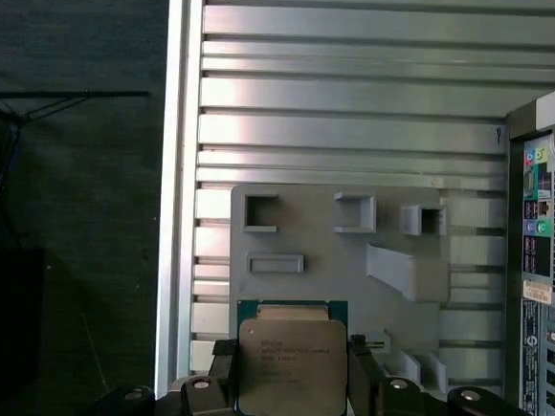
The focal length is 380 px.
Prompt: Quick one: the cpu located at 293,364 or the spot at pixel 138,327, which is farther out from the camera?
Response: spot at pixel 138,327

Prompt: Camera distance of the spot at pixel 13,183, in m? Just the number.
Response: 1.245

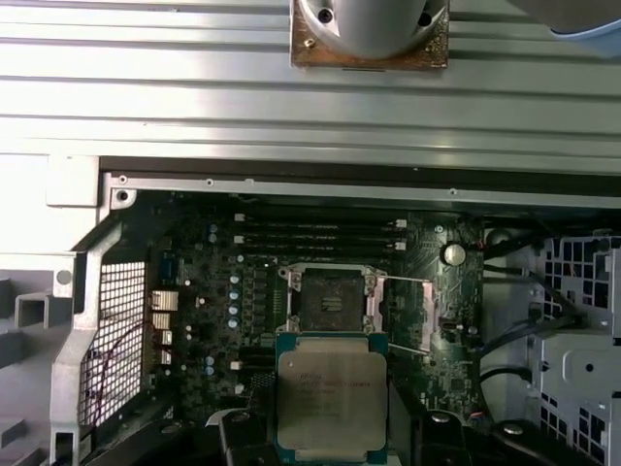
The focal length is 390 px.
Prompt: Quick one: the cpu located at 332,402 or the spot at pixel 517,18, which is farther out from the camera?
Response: spot at pixel 517,18

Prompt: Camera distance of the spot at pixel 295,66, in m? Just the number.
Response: 0.392

